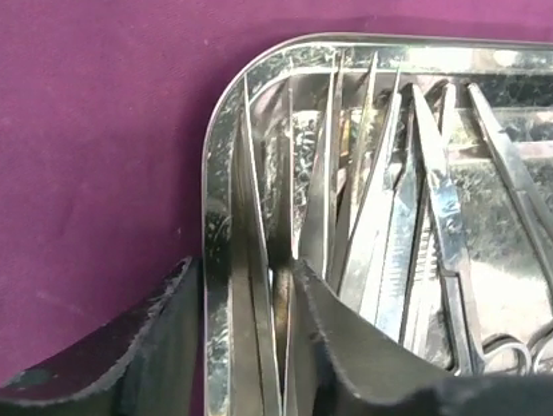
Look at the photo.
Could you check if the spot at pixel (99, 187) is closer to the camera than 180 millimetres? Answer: Yes
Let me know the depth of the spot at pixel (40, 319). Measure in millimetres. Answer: 136 millimetres
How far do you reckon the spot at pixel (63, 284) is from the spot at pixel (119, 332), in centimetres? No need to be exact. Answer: 5 centimetres
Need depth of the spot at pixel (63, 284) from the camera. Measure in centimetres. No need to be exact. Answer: 14 centimetres
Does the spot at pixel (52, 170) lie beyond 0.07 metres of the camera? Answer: Yes
